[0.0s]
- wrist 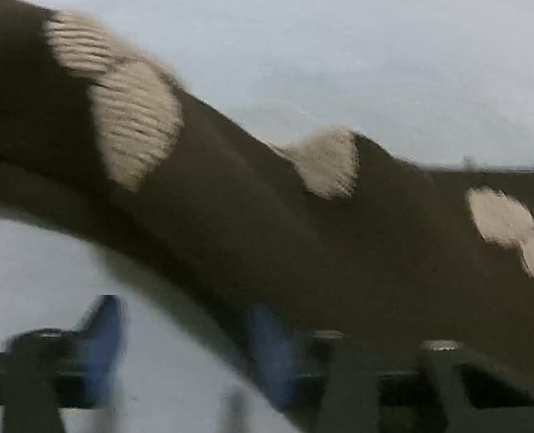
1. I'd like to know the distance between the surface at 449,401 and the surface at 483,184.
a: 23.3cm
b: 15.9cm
a
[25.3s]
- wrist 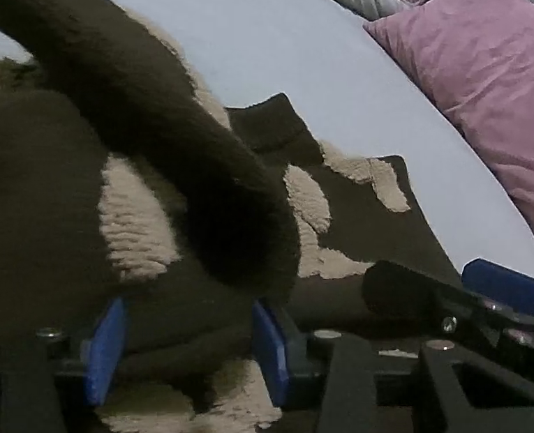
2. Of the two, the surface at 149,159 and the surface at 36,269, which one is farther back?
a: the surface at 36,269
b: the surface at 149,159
b
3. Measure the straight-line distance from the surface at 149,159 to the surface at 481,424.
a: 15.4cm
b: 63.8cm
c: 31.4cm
a
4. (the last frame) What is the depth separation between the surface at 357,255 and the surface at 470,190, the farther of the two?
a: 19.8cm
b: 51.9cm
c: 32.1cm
c
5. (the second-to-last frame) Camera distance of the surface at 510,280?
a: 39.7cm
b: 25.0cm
b
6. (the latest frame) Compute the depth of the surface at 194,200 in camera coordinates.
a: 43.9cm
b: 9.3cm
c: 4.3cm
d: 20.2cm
d
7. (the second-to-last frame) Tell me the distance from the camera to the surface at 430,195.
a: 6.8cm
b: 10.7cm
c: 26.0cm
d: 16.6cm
c
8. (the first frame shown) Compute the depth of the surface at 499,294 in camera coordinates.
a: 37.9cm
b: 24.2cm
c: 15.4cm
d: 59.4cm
b
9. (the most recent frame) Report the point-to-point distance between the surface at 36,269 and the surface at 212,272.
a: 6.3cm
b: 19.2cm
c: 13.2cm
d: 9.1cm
a
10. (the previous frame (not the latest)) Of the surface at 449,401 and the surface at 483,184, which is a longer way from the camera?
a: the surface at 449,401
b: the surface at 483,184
b
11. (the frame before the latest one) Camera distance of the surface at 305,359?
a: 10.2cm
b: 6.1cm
a
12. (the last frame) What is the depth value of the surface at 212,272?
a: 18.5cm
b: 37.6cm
a
